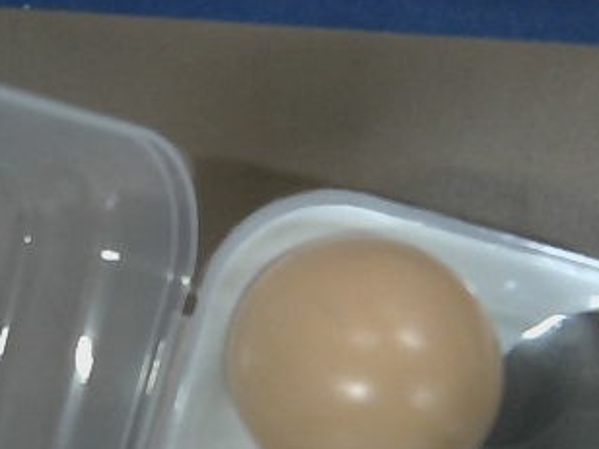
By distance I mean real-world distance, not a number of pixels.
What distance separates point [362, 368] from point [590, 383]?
approximately 7.8 centimeters
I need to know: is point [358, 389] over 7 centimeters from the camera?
yes
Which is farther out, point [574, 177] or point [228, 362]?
point [574, 177]
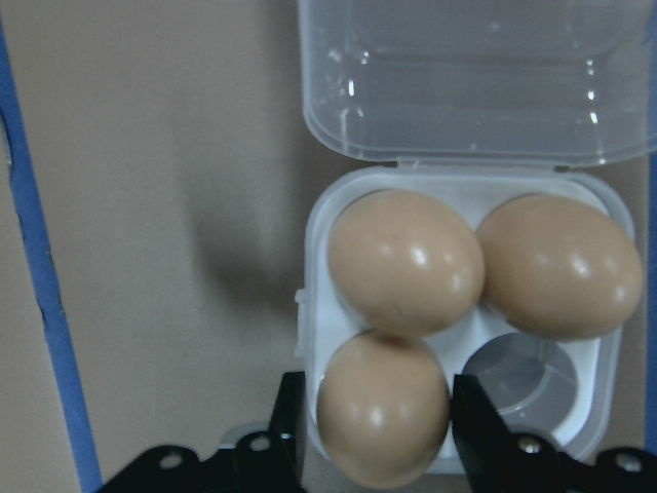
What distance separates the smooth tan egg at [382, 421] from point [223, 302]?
approximately 8.4 centimeters
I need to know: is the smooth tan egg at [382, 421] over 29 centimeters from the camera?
no
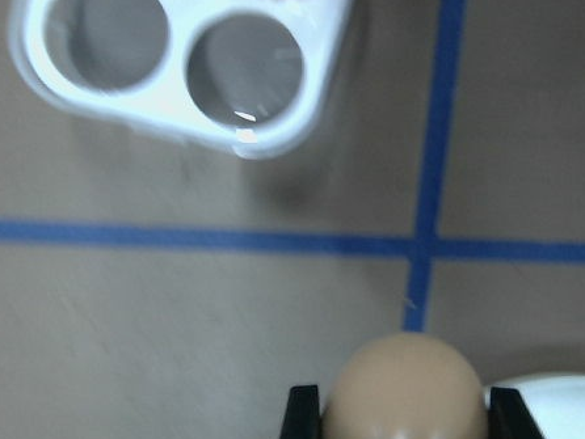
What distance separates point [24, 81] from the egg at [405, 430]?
approximately 19.4 centimeters
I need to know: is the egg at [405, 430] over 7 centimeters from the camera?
yes
